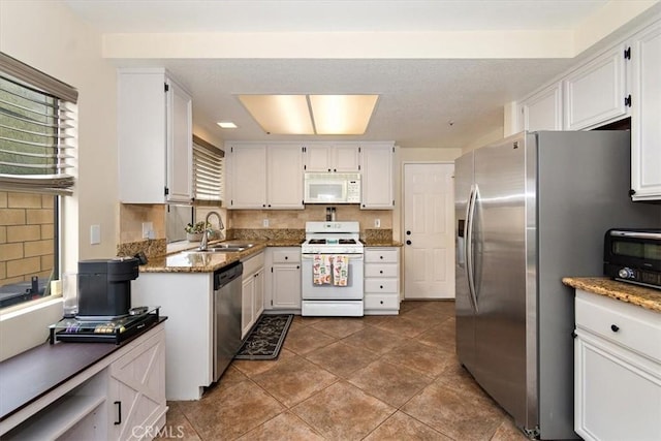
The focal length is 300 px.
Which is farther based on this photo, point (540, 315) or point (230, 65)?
point (230, 65)

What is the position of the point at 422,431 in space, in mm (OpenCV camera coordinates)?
(538, 1226, 1725)

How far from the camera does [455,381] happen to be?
2.24 meters

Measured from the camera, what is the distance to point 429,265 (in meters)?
4.36

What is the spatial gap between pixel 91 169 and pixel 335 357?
2.29m

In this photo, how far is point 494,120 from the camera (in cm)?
310

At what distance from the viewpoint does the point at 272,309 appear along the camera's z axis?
12.3 ft

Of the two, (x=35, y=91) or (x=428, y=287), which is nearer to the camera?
(x=35, y=91)

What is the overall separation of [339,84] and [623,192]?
6.22ft

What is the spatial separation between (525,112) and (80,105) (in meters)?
3.23

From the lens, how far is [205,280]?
6.61ft

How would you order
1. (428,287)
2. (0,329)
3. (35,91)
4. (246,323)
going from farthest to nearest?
(428,287) > (246,323) > (35,91) > (0,329)

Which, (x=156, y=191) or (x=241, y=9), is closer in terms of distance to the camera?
(x=241, y=9)

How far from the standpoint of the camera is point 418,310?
392 cm

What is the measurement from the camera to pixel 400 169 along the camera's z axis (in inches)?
171

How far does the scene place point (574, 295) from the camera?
1.64m

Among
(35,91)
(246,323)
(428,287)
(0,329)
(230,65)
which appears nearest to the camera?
(0,329)

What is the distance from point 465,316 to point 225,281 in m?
1.85

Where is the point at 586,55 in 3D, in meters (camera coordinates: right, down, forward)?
(1.61, -1.04, 1.87)

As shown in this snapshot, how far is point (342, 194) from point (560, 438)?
9.80ft

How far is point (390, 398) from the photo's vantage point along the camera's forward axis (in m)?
2.03

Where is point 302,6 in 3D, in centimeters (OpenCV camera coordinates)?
(-16, -121, 168)

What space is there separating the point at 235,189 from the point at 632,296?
151 inches
